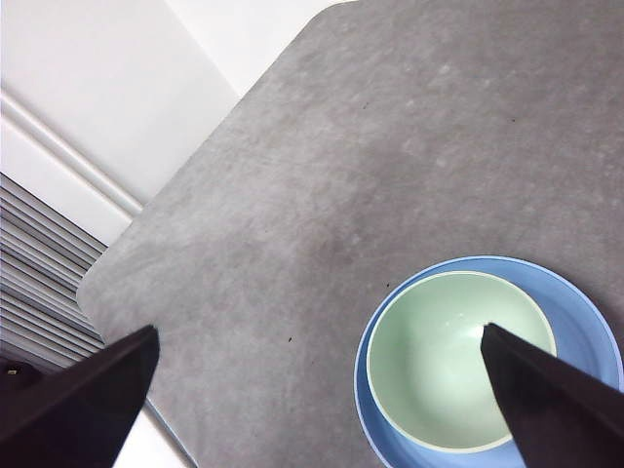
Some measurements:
Q: What distance along the pointing axis separates the jaws from the bowl near [453, 356]? [cm]
A: 20.9
Q: If the hand keeps moving straight where it points, how far until the fingertips are level with the plate near [575, 303]? [cm]
A: 19.0
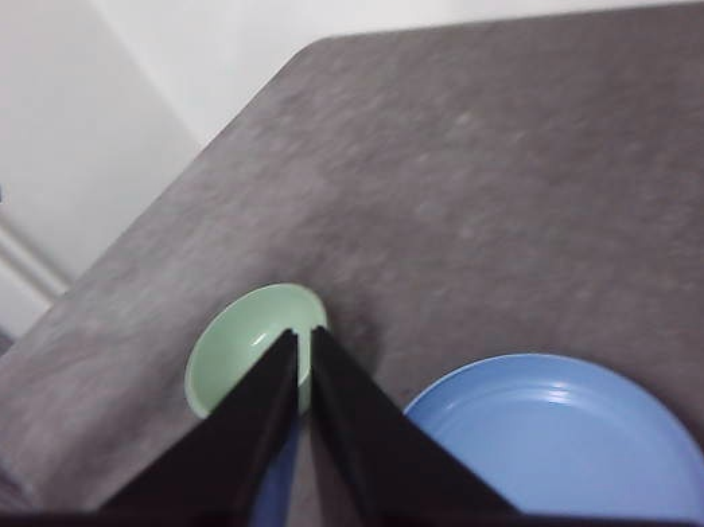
Q: What distance along the pointing axis separates the jaws from the plate near [567, 438]? [cm]
A: 20.5
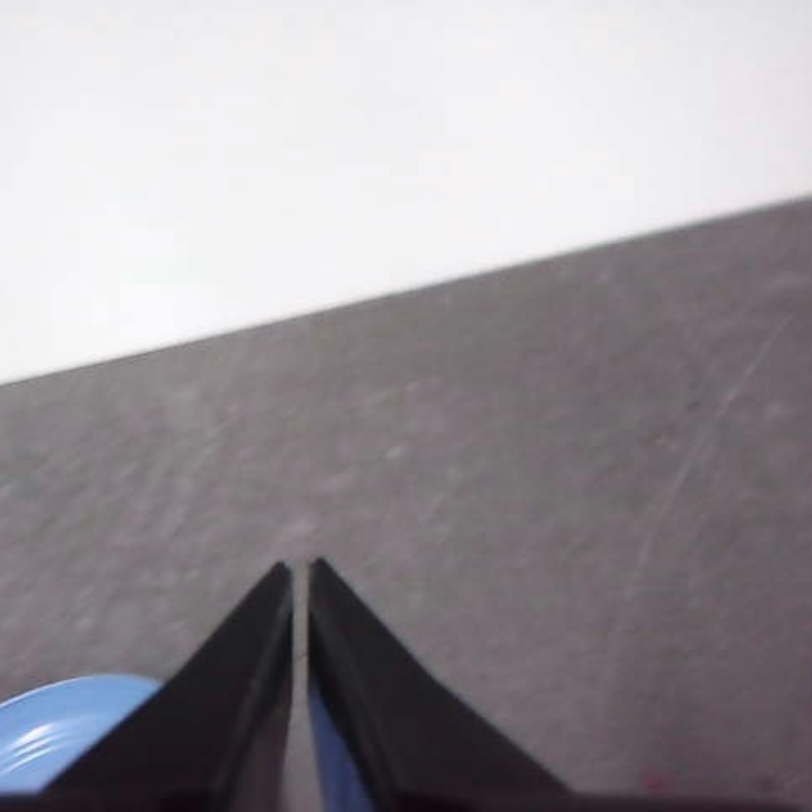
Q: What distance along the pointing axis separates the jaws from the blue plate near [22, 751]? [cm]
A: 18.6
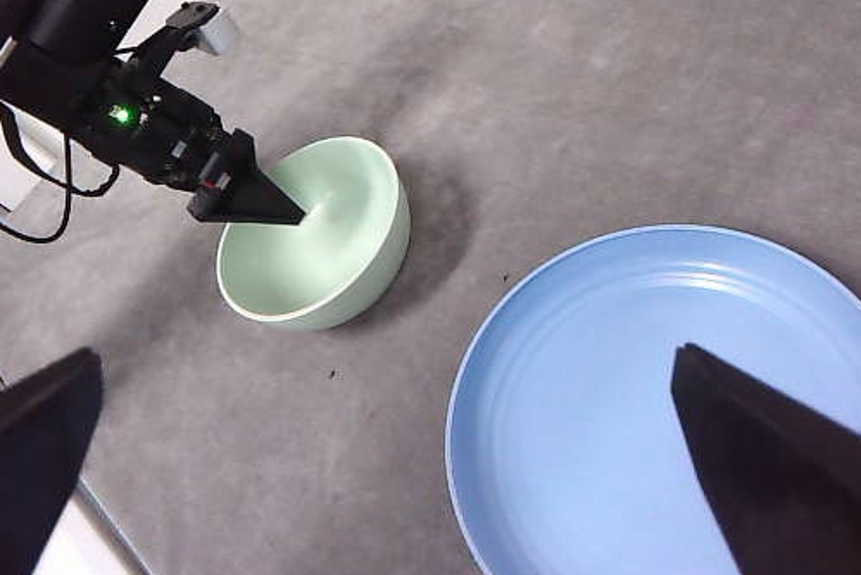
Q: What distance along the pointing axis separates the jaws from the blue plate near [615, 411]? [cm]
A: 20.3
